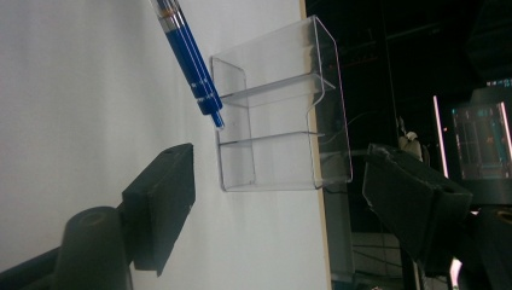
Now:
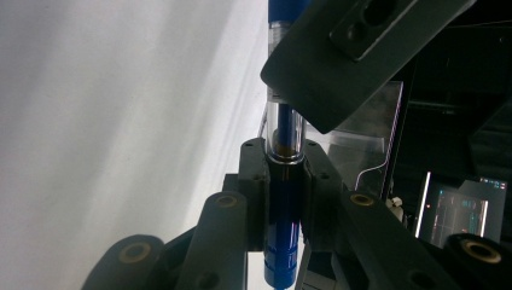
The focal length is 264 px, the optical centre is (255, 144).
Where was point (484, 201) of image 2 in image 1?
[500, 103]
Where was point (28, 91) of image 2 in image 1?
out of view
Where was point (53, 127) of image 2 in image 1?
out of view
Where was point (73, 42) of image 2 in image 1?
out of view
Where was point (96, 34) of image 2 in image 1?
out of view
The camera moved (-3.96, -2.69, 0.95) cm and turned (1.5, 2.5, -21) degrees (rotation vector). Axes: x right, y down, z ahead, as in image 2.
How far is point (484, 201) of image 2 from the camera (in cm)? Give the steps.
In image 1: (500, 103)
Lens distortion: small
With the camera's turn undone = (500, 103) rotated by (-1.5, -2.5, 21) degrees = (477, 196)
Disparity in x = 477 − 484 = -7 px, too small to triangulate
Depth ≈ 170.6 cm
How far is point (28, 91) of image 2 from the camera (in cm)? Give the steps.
In image 1: out of view, so can't triangulate
Depth ≈ 8.5 cm
